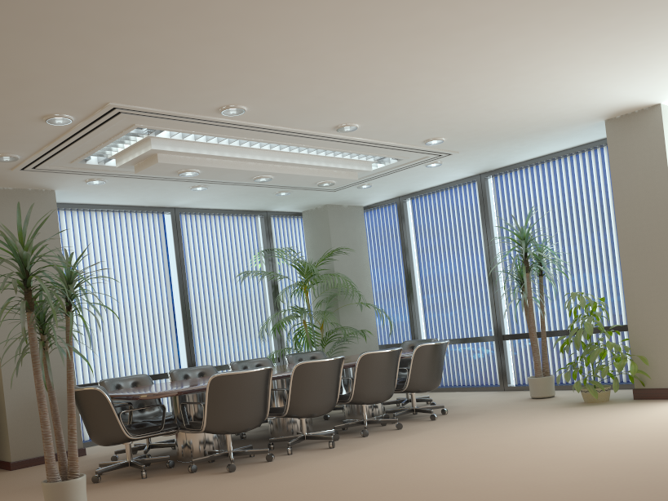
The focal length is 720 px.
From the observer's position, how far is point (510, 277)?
9.06 m

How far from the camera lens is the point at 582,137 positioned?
28.5ft

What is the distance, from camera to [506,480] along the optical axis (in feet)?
15.1

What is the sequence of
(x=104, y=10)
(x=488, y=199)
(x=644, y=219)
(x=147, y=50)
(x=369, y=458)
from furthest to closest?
(x=488, y=199), (x=644, y=219), (x=369, y=458), (x=147, y=50), (x=104, y=10)

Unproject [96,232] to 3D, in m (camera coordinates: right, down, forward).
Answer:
(-3.08, -0.23, 9.40)

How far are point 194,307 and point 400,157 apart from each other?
12.1 ft

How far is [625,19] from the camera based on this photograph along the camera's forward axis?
17.2 ft

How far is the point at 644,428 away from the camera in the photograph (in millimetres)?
5903

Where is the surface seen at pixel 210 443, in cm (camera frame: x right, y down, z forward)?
(-119, 186, 680)

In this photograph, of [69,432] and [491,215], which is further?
[491,215]

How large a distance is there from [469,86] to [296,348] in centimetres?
524

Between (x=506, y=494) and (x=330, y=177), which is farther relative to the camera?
(x=330, y=177)

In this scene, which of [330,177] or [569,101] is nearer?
[569,101]

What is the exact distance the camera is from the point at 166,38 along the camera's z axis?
15.4ft

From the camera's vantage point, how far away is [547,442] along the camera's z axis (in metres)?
5.75

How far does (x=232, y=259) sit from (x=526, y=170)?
14.4 ft

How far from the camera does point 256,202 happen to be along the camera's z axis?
10.4 m

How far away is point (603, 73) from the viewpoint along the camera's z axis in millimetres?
6357

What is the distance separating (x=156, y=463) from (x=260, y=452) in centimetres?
124

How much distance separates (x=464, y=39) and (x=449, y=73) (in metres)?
0.68

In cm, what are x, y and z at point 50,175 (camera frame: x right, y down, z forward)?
(-298, -77, 766)

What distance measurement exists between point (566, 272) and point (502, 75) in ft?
13.2

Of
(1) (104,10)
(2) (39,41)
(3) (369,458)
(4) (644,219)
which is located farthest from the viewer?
(4) (644,219)
